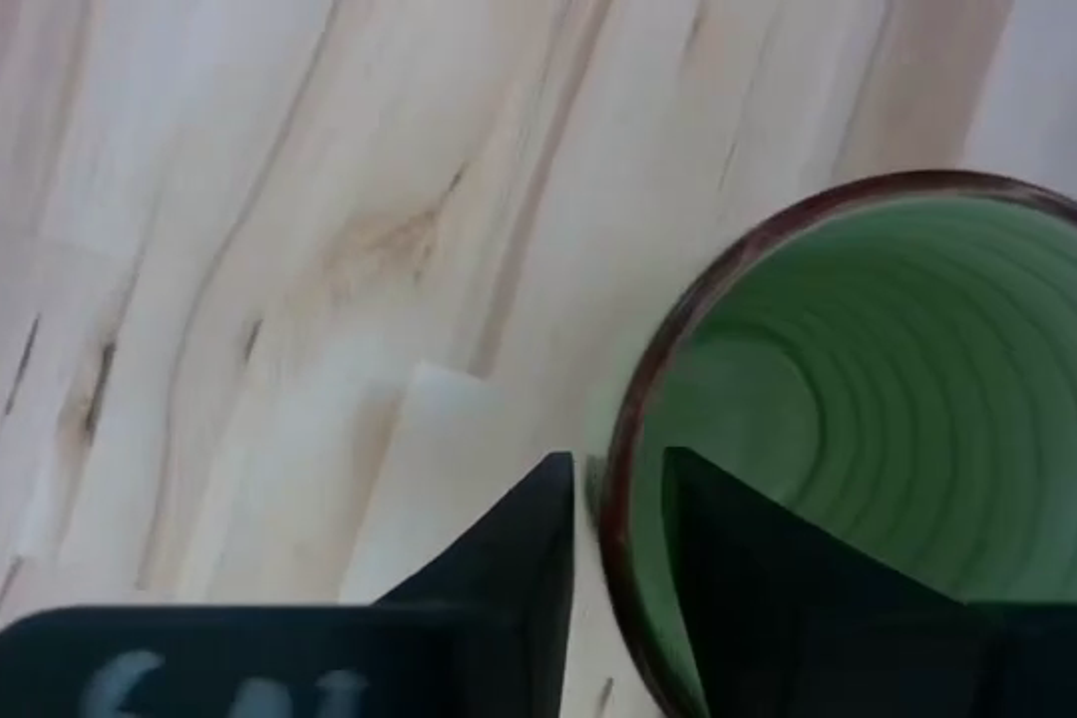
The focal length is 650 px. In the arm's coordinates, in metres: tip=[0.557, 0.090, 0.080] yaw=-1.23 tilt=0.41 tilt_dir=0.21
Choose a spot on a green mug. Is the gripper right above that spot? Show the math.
Green mug: pixel (914, 359)
Spot straight below the gripper: (614, 478)
Gap right in the image ≈ 0.067 m
Gap up in the image ≈ 0.021 m
Image right, in the arm's axes = (cos(yaw), sin(yaw)) = (cos(-1.23), sin(-1.23)) = (0.334, -0.942)
Image up, in the arm's axes = (-sin(yaw), cos(yaw)) = (0.942, 0.334)
Move = gap right × image right + gap up × image up = 0.067 × (0.334, -0.942) + 0.021 × (0.942, 0.334) = (0.042, -0.056) m
Goal = tip + move = (0.557, 0.090) + (0.042, -0.056) = (0.599, 0.034) m
Distance to move = √(0.042² + (-0.056)²) = 0.070 m
Lined up (within 0.02 m)? 0.070 ≥ 0.02, so no
